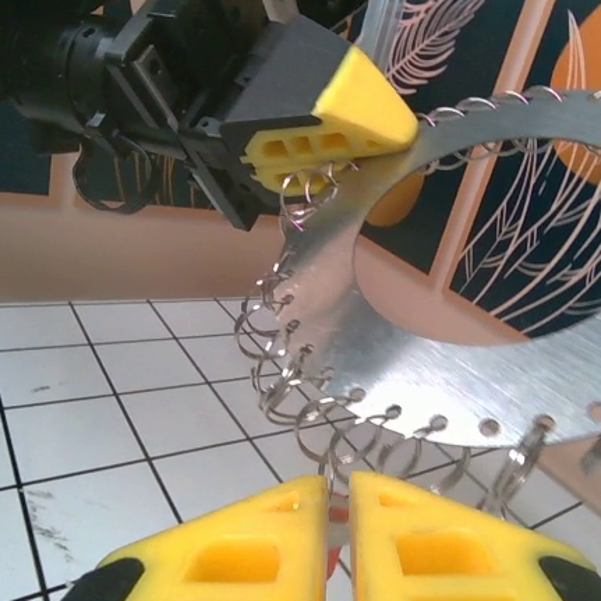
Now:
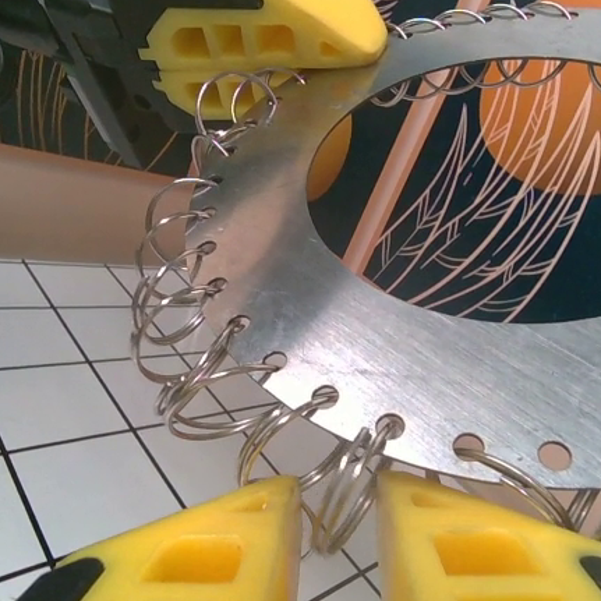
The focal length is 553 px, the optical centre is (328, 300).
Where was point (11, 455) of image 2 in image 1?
[154, 461]
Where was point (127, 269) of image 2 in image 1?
[233, 301]
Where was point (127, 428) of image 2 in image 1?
[244, 438]
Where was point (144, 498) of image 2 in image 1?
hidden
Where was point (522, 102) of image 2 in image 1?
hidden
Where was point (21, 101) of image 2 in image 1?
[139, 165]
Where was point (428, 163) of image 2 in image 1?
[503, 177]
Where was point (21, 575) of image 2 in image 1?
hidden
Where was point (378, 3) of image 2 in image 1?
[442, 34]
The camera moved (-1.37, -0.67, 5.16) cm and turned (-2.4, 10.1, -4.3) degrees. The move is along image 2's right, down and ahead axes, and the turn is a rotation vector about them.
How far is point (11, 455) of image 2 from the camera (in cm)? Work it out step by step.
Same point in image 1: (154, 461)
Lens distortion: small
Corrected for the turn = (154, 461) rotated by (2.4, -10.1, 4.3) degrees = (30, 429)
Parallax in y = 429 - 455 = -26 px
Pixels from centre = 429 - 300 = 129 px
Depth = (focal length × move down - pixels from centre × move ahead) / parallax = (553 × (-0.67) - 129 × 5.16) / (-26) = (-370.51 - 665.64) / (-26) = -1036.15 / (-26) = 39.9 cm
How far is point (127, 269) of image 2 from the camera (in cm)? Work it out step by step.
Same point in image 1: (233, 301)
Lens distortion: small
Corrected for the turn = (233, 301) rotated by (2.4, -10.1, 4.3) degrees = (129, 266)
Parallax in y = 266 - 269 = -3 px, too small to triangulate
Depth by eye ≈ 73.0 cm
